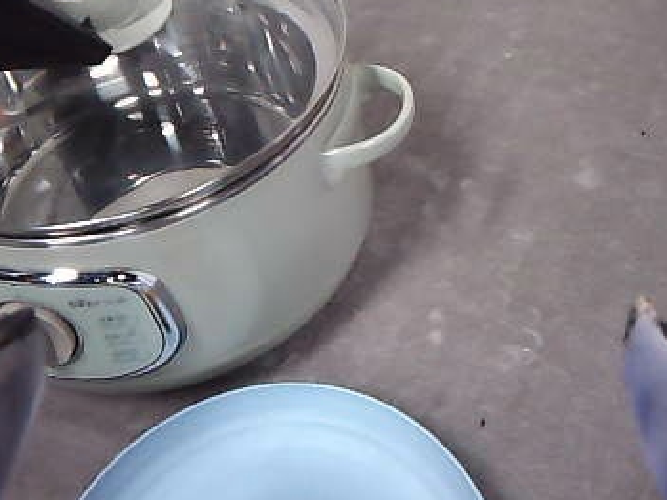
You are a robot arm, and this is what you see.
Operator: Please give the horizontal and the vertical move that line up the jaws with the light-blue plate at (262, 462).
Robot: left: 0.034 m, down: 0.213 m
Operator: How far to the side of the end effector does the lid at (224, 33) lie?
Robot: left: 0.063 m
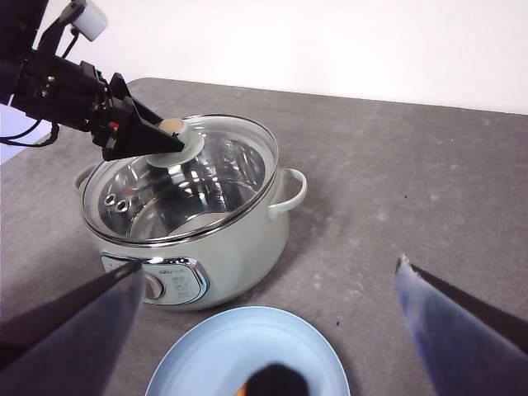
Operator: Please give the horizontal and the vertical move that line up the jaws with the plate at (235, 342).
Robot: left: 0.038 m, down: 0.229 m
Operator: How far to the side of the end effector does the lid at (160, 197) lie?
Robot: left: 0.151 m
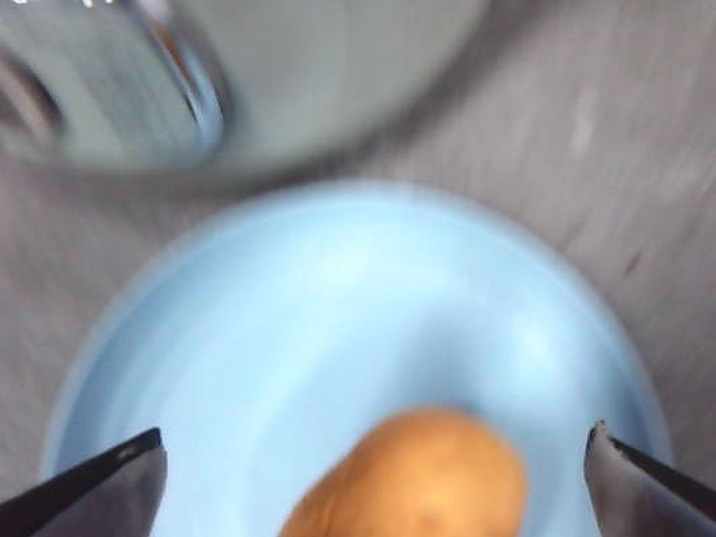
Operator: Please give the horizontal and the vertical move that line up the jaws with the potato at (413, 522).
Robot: right: 0.009 m, down: 0.032 m
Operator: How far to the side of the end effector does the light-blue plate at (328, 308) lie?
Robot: left: 0.018 m
